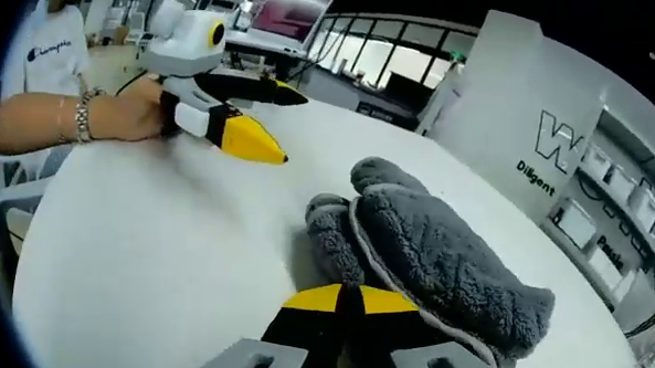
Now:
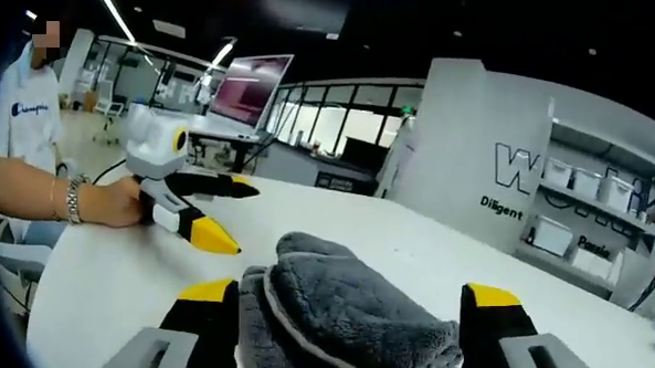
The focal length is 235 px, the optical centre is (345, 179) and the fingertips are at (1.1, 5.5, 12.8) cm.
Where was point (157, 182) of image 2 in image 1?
[184, 80]
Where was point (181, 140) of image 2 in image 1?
[218, 35]
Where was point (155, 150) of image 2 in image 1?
[184, 43]
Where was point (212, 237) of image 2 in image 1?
[251, 139]
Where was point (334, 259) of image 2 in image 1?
[422, 196]
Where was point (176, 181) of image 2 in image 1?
[208, 83]
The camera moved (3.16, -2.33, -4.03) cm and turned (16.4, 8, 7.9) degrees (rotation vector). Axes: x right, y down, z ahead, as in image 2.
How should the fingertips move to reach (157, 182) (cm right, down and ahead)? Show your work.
Match in image 1: (184, 80)
Lens distortion: too large to triangulate
Estimated depth ≈ 19.0 cm
Right of the camera ≈ -20.0 cm
Down from the camera ≈ 0.3 cm
From the fingertips = (right, down, depth) - fingertips = (-20.0, 0.3, 19.0) - (1.1, 5.5, 12.8) = (-21.1, -5.2, 6.2) cm
Would the fingertips close on that exact spot? no
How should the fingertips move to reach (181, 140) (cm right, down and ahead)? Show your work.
Match in image 1: (218, 35)
Lens distortion: too large to triangulate
Estimated depth ≈ 21.7 cm
Right of the camera ≈ -18.6 cm
Down from the camera ≈ -4.4 cm
From the fingertips = (right, down, depth) - fingertips = (-18.6, -4.4, 21.7) - (1.1, 5.5, 12.8) = (-19.7, -9.9, 8.9) cm
Would the fingertips close on that exact spot? no
